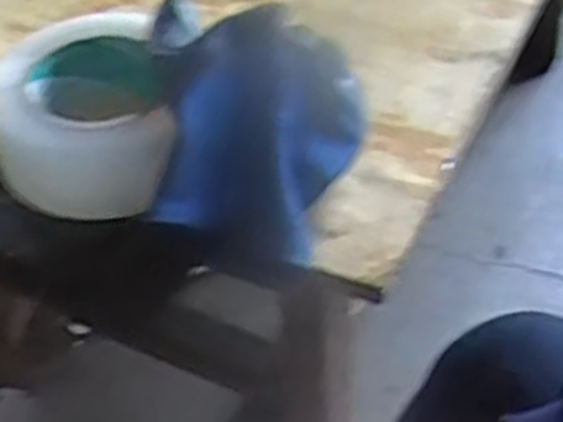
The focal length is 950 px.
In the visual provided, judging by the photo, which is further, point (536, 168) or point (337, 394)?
point (536, 168)

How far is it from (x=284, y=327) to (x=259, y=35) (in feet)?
1.227

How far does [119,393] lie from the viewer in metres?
0.955

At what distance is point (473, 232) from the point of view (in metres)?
1.144

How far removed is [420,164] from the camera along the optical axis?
0.521 meters

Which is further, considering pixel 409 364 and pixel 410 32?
pixel 409 364

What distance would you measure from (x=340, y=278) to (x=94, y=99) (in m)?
0.159

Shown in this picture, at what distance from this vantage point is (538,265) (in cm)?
113.3

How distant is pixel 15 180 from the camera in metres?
0.496

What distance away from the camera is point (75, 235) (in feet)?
1.616

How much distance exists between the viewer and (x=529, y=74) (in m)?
1.470

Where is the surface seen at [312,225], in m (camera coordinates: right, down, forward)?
(0.015, 0.007, 0.471)

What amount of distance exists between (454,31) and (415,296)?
1.519 ft

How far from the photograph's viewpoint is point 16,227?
1.623ft

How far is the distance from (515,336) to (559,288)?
0.639 metres

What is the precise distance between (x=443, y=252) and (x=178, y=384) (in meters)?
0.367

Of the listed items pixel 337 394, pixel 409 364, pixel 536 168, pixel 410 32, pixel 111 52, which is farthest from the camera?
pixel 536 168

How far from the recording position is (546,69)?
4.834 ft

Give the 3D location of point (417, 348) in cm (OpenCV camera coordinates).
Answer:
(14.2, 14.4, 100.8)

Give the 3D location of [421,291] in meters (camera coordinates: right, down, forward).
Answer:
(0.152, 0.088, 1.050)

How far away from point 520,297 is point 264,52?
711 mm

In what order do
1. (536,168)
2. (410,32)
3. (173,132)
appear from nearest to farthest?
(173,132)
(410,32)
(536,168)

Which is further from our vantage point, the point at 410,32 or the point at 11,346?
the point at 11,346
